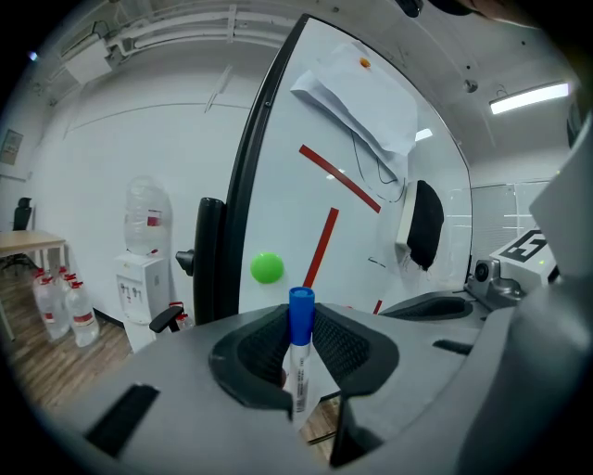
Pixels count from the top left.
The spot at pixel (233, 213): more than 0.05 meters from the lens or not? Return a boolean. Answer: True
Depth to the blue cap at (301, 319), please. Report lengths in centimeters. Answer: About 10.1 centimeters.
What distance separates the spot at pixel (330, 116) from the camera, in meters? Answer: About 0.140 meters.
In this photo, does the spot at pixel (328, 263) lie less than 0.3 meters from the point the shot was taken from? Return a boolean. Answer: True
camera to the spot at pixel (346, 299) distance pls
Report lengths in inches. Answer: About 6.3 inches.
